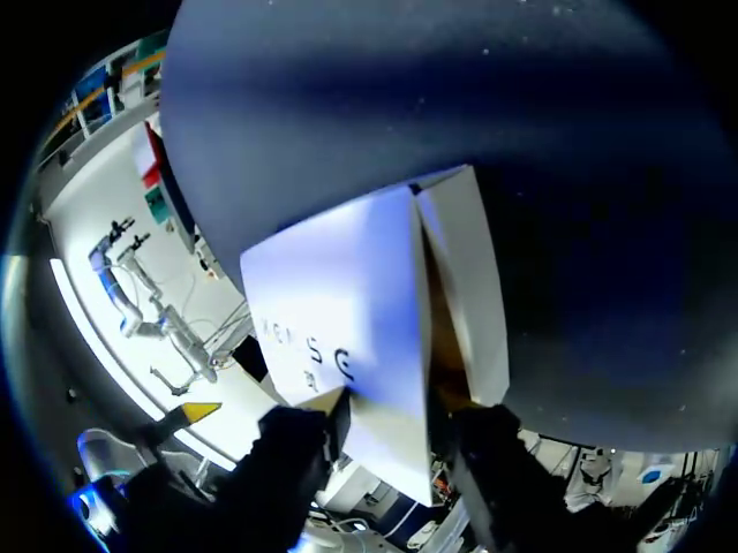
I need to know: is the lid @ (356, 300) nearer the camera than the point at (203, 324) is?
Yes.

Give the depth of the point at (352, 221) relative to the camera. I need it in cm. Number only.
8.2

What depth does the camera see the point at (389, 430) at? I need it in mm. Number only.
105

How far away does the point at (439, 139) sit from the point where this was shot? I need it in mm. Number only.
77

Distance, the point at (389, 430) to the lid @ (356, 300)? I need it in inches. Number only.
2.6

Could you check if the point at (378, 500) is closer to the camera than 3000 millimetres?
No.

